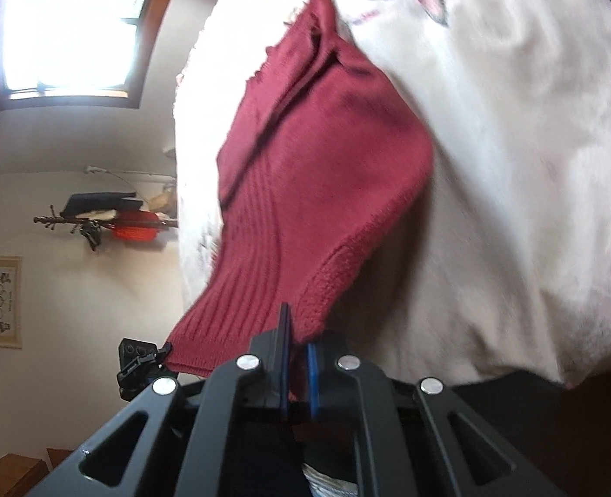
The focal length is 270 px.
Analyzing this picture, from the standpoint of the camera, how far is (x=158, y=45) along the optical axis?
1381 millimetres

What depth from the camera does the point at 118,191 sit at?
2.34 m

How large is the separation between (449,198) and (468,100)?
0.307 ft

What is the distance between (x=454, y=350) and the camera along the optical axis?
192 millimetres

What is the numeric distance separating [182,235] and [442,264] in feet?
3.69

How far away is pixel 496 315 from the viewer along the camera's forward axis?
16.6 cm

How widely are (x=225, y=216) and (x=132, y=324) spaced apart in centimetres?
224.3

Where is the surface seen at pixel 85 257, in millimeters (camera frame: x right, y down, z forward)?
(-2140, 95, 1919)

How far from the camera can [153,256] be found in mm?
2410

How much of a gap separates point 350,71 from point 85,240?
2.81 m

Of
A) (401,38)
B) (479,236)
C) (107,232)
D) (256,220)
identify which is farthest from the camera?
(107,232)

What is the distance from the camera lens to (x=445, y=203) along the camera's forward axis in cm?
20.8

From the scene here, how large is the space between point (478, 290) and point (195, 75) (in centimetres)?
151.4

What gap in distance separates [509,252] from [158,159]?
10.389 ft

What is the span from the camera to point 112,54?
4.299ft

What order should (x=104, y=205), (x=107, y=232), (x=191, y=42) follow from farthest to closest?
(x=107, y=232)
(x=104, y=205)
(x=191, y=42)

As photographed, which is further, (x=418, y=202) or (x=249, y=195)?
(x=249, y=195)

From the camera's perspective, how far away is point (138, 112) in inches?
75.00

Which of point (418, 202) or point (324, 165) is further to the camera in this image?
point (324, 165)

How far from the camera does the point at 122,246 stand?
87.51 inches

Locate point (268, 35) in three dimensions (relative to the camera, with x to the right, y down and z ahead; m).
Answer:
(-0.093, -0.555, 0.522)

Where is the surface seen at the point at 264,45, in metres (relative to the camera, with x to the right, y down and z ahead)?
(-0.104, -0.532, 0.539)
